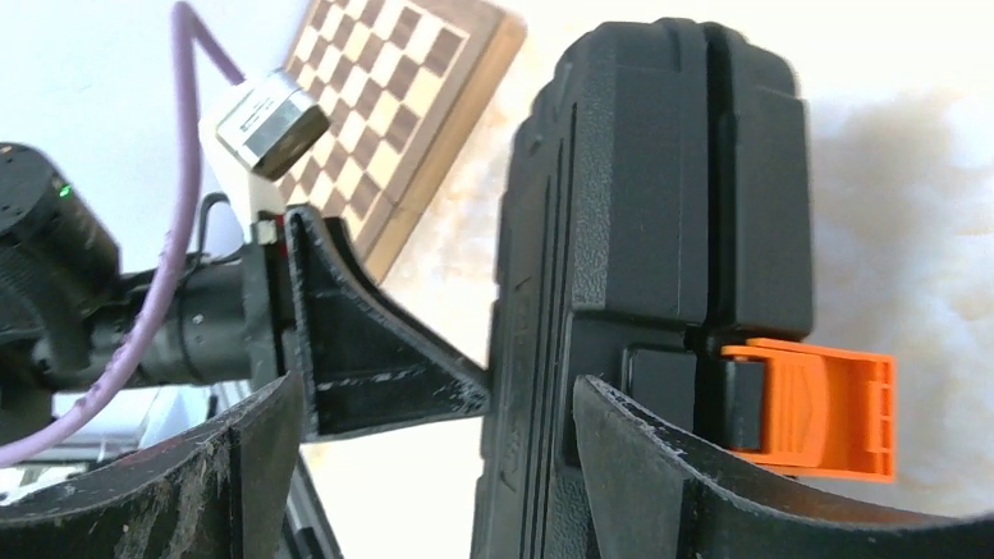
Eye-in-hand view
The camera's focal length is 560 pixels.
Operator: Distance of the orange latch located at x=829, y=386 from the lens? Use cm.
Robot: 15.9 centimetres
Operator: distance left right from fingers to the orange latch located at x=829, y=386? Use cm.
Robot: Right by 11.3 centimetres
